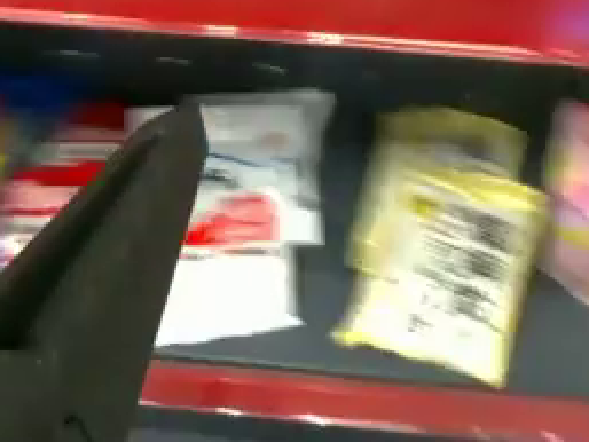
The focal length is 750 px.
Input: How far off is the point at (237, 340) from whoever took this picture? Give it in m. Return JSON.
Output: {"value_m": 0.653}
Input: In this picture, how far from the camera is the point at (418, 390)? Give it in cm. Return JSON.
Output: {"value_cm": 61.5}
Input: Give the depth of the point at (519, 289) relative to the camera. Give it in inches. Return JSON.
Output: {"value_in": 25.4}
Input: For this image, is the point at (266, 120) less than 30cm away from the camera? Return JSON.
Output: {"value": false}
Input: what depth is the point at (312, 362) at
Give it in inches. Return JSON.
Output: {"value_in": 25.0}
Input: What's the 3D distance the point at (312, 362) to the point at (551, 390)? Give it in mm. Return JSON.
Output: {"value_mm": 195}
